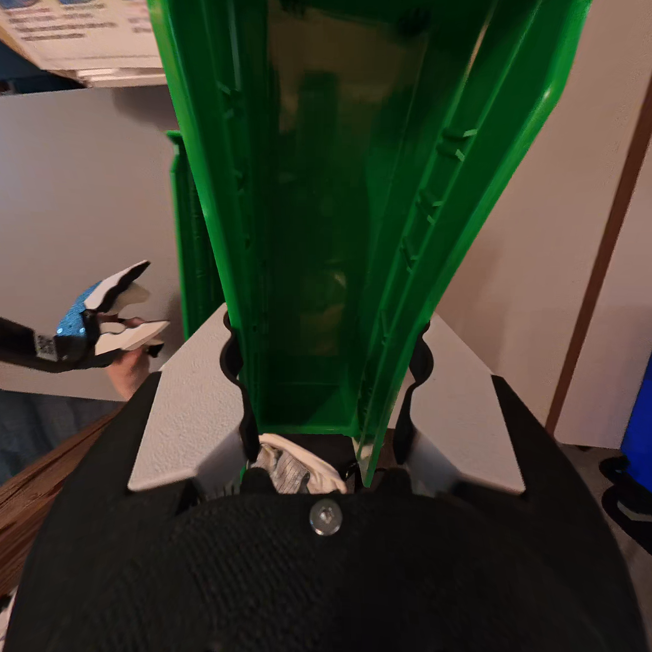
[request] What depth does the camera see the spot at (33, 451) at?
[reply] approx. 196.8 cm
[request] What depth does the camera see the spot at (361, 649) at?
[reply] approx. 3.6 cm
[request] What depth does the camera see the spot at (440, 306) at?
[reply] approx. 45.0 cm
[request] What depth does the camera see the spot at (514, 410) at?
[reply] approx. 7.5 cm
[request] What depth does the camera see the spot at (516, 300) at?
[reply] approx. 42.9 cm
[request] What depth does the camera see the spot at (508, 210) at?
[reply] approx. 39.2 cm
